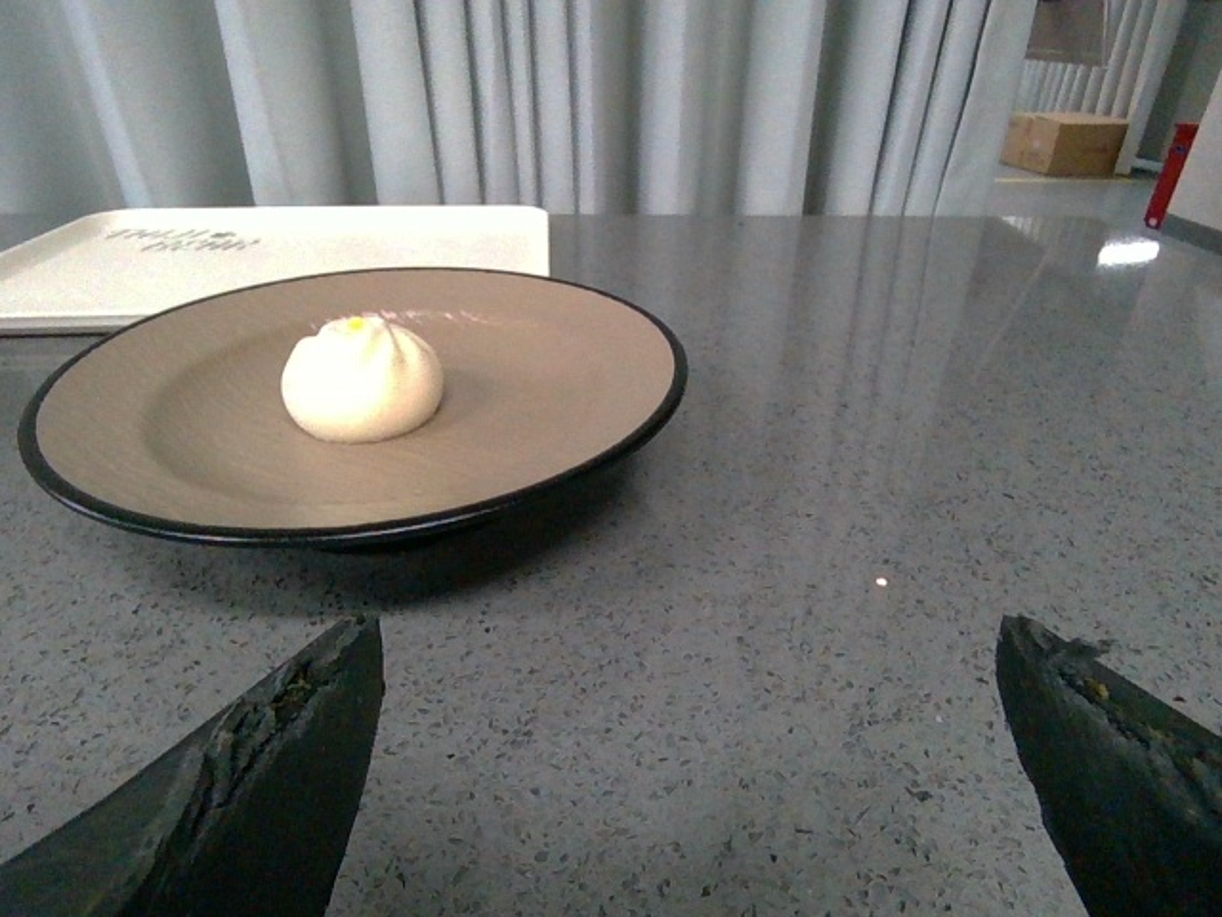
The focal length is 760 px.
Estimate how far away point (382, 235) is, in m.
0.598
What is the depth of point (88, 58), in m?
0.621
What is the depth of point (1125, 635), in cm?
22.7
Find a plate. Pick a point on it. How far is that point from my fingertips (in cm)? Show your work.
Where the fingertips would meet: at (670, 638), depth ≈ 10.0 cm
Plate: at (163, 434), depth ≈ 25.9 cm
Forward = object depth - fingertip depth = 25.9 - 10.0 = 15.9 cm
Right of the fingertips ≈ -16.1 cm
Down from the fingertips ≈ -3.4 cm
Distance = √(forward² + right² + down²) = √(15.9² + (-16.1)² + (-3.4)²) = 22.9 cm
